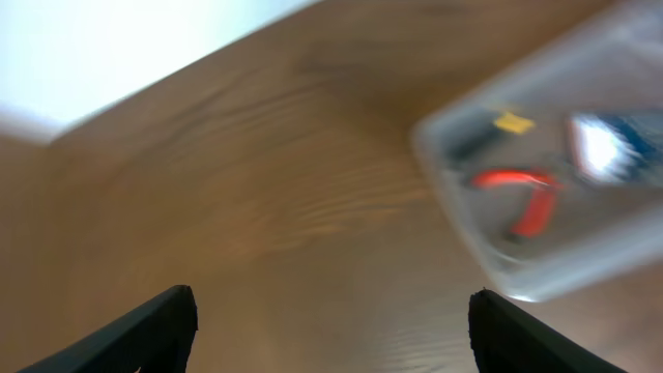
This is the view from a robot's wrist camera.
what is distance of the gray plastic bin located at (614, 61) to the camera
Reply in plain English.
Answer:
It's roughly 0.38 meters from the lens.
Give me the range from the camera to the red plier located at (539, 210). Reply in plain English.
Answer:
0.37 meters.
